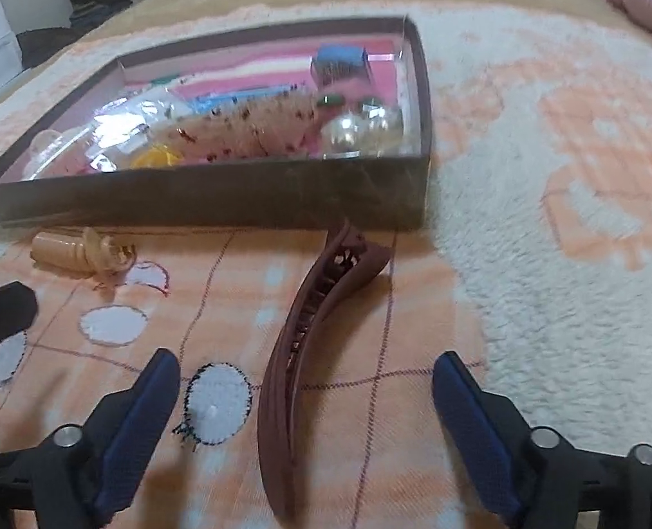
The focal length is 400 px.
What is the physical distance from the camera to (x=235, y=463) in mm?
107

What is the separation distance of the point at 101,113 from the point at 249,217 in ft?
0.851

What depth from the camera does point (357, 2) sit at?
0.465m

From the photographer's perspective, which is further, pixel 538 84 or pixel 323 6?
pixel 323 6

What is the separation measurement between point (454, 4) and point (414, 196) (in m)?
0.475

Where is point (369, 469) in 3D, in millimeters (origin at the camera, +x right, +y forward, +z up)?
(13, 102, -59)

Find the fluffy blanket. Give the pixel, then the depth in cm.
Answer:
(600, 231), 14.9 cm

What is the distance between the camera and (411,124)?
0.218 metres

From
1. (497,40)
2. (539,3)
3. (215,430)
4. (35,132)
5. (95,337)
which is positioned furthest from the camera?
(539,3)

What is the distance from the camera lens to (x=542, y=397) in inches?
4.20

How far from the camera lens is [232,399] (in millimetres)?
124

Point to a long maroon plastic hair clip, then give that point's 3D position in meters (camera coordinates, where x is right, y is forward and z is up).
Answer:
(279, 416), at (-0.012, 0.100, -0.041)

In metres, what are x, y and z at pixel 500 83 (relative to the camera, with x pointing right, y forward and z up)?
(0.131, 0.250, 0.132)

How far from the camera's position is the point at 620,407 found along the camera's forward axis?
0.317 ft

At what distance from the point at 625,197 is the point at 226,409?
0.703 ft

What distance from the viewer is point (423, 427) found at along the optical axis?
109mm

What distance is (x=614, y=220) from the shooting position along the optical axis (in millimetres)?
153

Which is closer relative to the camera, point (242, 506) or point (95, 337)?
point (242, 506)

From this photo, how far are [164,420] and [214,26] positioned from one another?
54.8 cm
